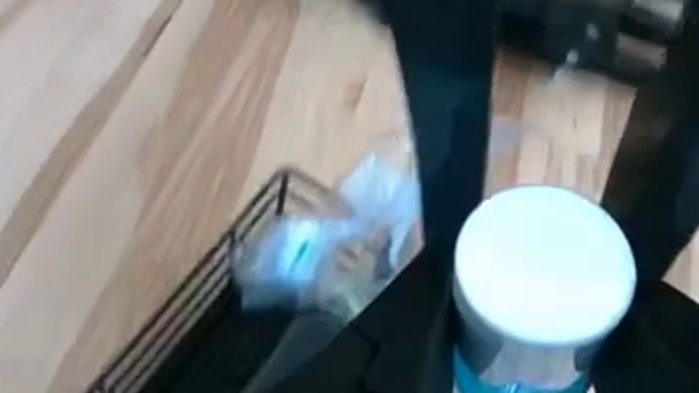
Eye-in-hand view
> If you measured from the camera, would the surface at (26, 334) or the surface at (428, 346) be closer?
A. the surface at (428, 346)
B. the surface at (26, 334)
A.
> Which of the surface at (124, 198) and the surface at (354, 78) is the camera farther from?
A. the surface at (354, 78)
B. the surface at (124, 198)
A.
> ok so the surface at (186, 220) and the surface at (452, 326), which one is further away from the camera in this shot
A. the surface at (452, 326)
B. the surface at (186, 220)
B.
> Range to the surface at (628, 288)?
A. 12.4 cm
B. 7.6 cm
B.
